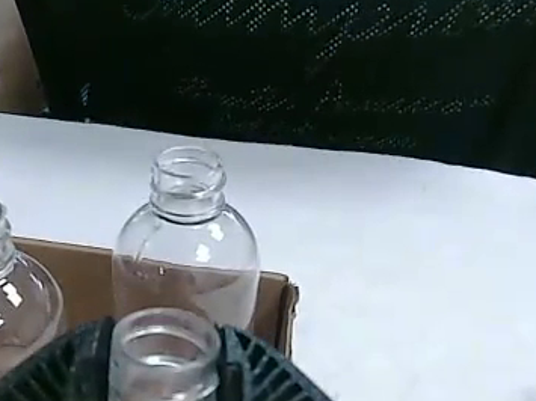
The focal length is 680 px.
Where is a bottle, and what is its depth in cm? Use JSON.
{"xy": [187, 255], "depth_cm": 17.1}
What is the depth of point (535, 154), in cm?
51.5
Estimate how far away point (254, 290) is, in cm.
18.7
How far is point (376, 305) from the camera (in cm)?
30.8
